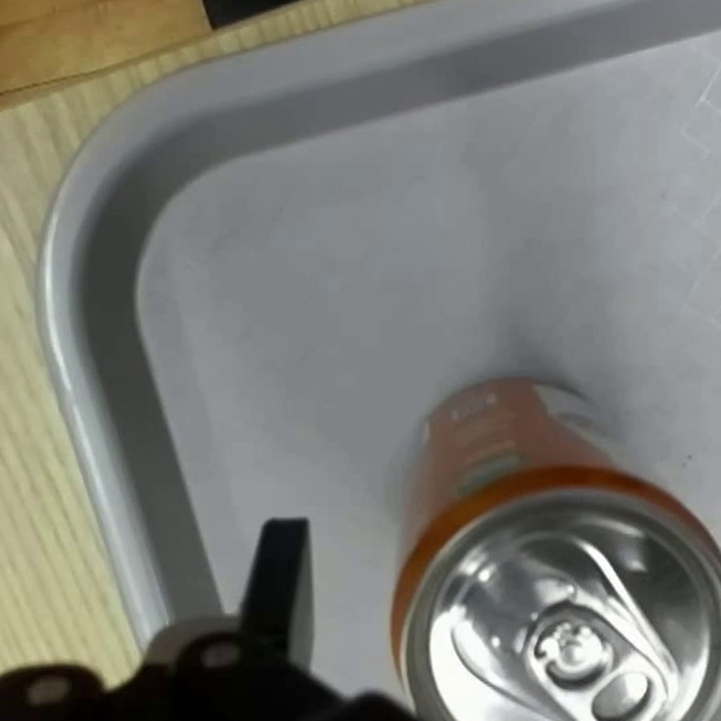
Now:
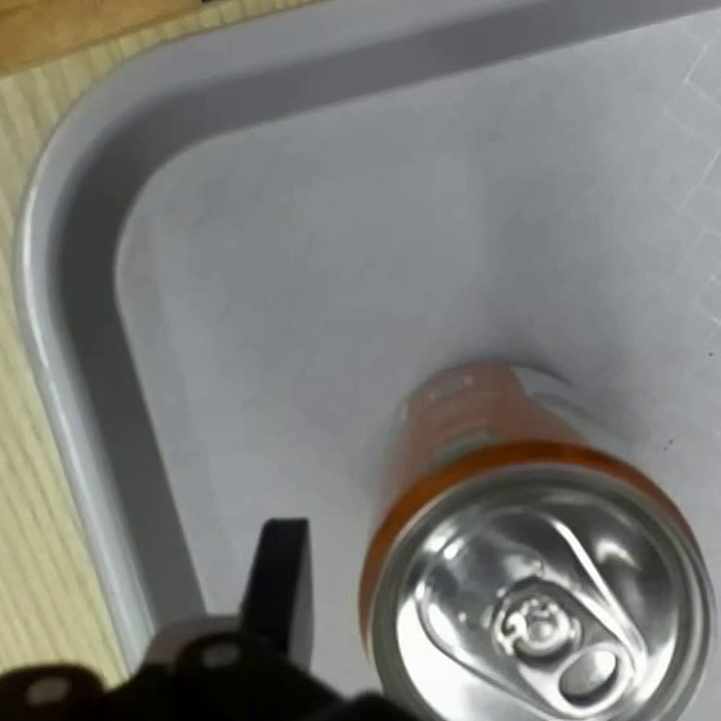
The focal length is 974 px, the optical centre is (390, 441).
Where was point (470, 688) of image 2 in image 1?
[503, 710]
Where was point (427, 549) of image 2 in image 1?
[460, 574]
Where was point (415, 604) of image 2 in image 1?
[449, 628]
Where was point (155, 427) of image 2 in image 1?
[176, 448]
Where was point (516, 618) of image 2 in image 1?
[548, 642]
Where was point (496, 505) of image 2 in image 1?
[527, 530]
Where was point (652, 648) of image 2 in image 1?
[683, 669]
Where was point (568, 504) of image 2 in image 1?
[597, 527]
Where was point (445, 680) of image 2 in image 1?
[476, 702]
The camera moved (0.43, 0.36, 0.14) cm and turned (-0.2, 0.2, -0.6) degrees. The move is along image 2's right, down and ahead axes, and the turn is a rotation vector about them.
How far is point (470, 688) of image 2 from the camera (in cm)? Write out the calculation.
Match in image 1: (503, 710)
Lens distortion: small
Corrected for the turn = (503, 710) rotated by (0.2, -0.2, 0.6) degrees = (497, 707)
Parallax in x = 497 - 470 = 27 px
Pixels from centre = 497 - 390 = 107 px
Depth = (focal length · move right - pixels from centre · move ahead) / parallax = (974 · 0.43 - 107 · 0.14) / 27 = (418.82 - 14.98) / 27 = 403.84 / 27 = 15.0 cm
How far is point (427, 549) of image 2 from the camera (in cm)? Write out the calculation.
Match in image 1: (460, 574)
Lens distortion: small
Corrected for the turn = (460, 574) rotated by (0.2, -0.2, 0.6) degrees = (455, 571)
Parallax in x = 455 - 427 = 28 px
Pixels from centre = 455 - 390 = 65 px
Depth = (focal length · move right - pixels from centre · move ahead) / parallax = (974 · 0.43 - 65 · 0.14) / 28 = (418.82 - 9.1) / 28 = 409.72 / 28 = 14.6 cm
